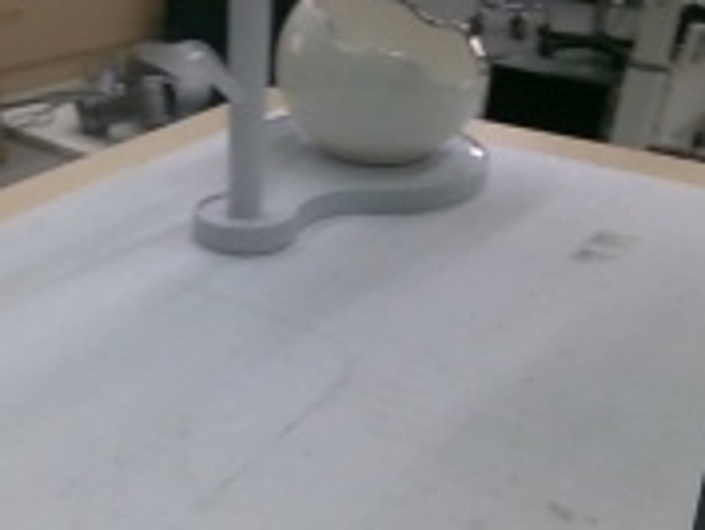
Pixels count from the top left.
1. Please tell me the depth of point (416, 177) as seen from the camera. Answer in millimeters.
567 mm.
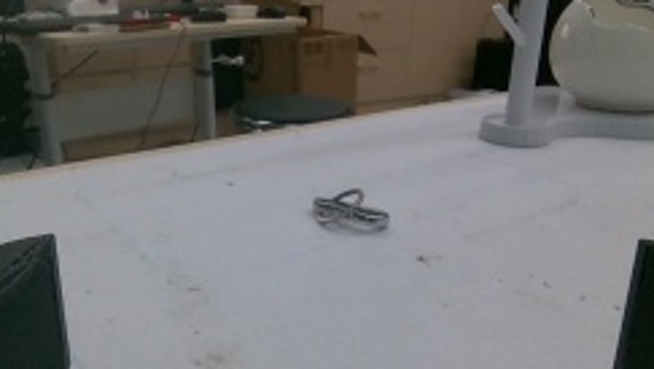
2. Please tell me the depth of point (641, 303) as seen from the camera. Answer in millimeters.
92 mm.
